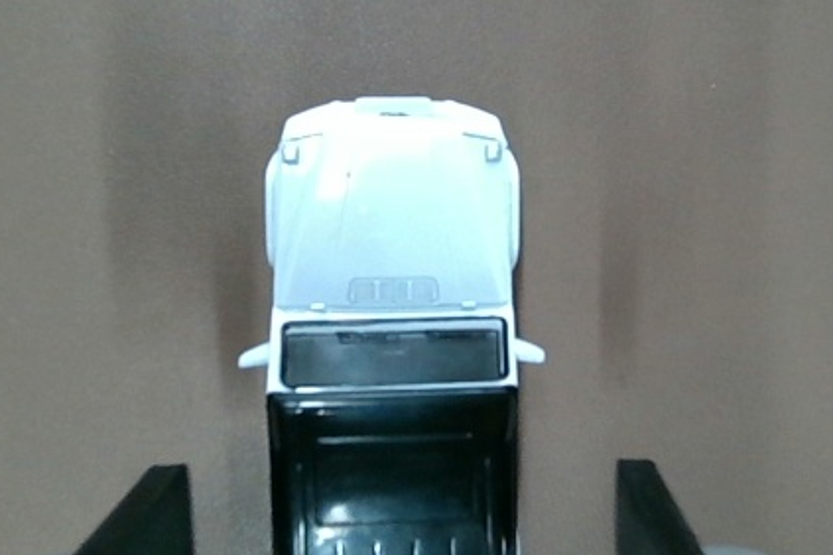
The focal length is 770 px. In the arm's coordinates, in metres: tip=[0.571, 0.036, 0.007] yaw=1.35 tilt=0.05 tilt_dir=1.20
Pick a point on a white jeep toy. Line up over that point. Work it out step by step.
White jeep toy: at (390, 304)
Going straight down, the gripper lands at: (407, 481)
Error right in the picture ≈ -0.002 m
Error up in the picture ≈ 0.044 m
Picture right, in the arm's axes = (cos(yaw), sin(yaw)) = (cos(1.35), sin(1.35)) = (0.219, 0.976)
Picture up, in the arm's axes = (-sin(yaw), cos(yaw)) = (-0.976, 0.219)
Move = error right · picture right + error up · picture up = -0.002 · (0.219, 0.976) + 0.044 · (-0.976, 0.219) = (-0.043, 0.008) m
Goal = tip + move = (0.571, 0.036) + (-0.043, 0.008) = (0.528, 0.044) m
Length of the move = √((-0.043)² + 0.008²) = 0.044 m
Lined up already (within 0.02 m)? 0.044 ≥ 0.02, so no
